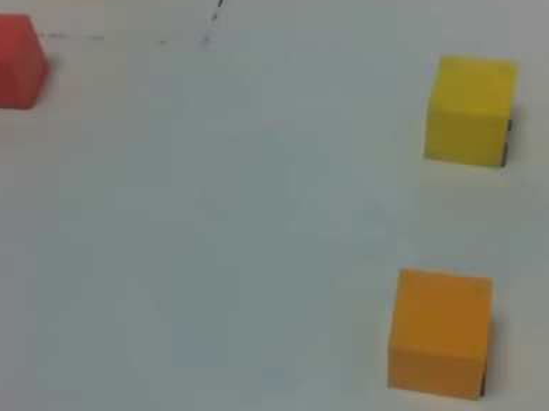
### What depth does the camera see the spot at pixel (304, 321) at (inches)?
Approx. 15 inches

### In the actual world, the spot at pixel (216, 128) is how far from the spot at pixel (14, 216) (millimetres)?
Approx. 120 millimetres

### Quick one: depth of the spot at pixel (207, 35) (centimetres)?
Approx. 54 centimetres

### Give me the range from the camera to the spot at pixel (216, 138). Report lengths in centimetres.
Approx. 48 centimetres

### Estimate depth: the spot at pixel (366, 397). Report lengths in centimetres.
Approx. 37 centimetres

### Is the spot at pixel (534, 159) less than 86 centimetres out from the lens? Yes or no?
Yes

